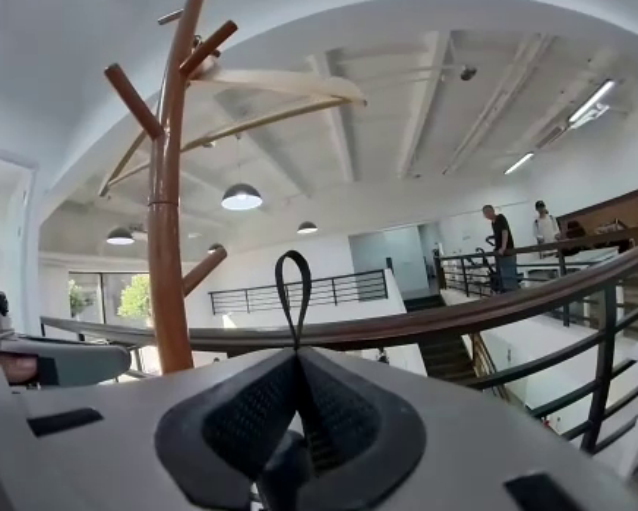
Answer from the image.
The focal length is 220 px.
What is the depth value of point (334, 62)? Report lengths in metres. Number only.
=> 2.27
which one closer to camera, point (381, 371) or point (258, 87)?
=> point (381, 371)
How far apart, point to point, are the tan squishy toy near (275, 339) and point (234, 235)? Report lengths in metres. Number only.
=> not in this picture
